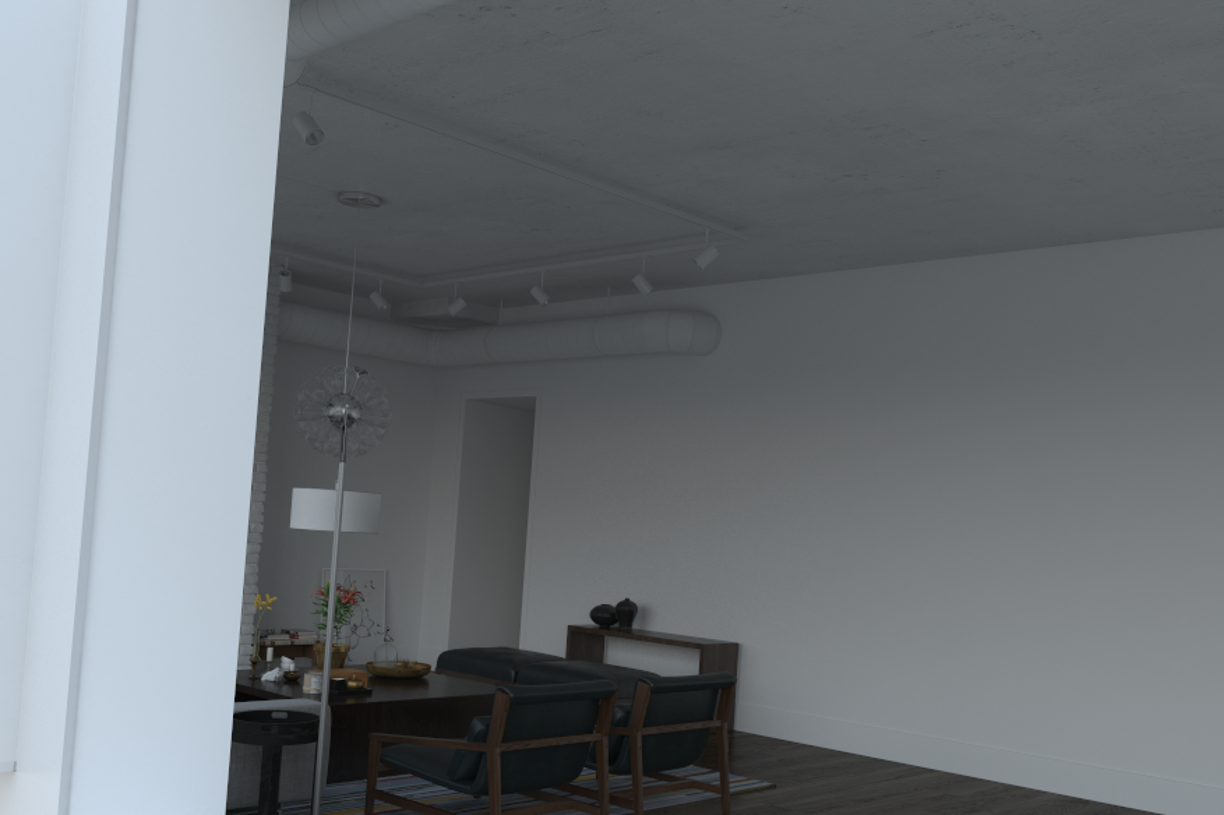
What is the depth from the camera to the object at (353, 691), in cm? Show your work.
Edge pixels: (330, 692), (372, 690)
True span across the line of sight ≈ 22.4 cm
Span in the image = √((372 − 330)² + (692 − 690)²) = 42 px
Focal length ≈ 1240 px
Distance from the camera = focal length × true span ÷ span in the image = 1240 × 22.4 ÷ 42 = 661.3 cm
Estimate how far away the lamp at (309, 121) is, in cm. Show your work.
Edge pixels: (304, 87), (315, 146)
True span across the line of sight ≈ 25.3 cm
Span in the image = √((315 − 304)² + (146 − 87)²) = 60 px
Distance from the camera = focal length × true span ÷ span in the image = 1240 × 25.3 ÷ 60 = 522.9 cm
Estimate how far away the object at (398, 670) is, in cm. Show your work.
Edge pixels: (366, 669), (431, 669)
True span across the line of sight ≈ 38.8 cm
Span in the image = 431 − 366 = 65 px
Distance from the camera = focal length × true span ÷ span in the image = 1240 × 38.8 ÷ 65 = 740.2 cm
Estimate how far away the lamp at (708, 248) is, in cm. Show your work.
Edge pixels: (709, 230), (696, 265)
True span across the line of sight ≈ 21.3 cm
Span in the image = √((709 − 696)² + (265 − 230)²) = 37 px
Distance from the camera = focal length × true span ÷ span in the image = 1240 × 21.3 ÷ 37 = 713.8 cm
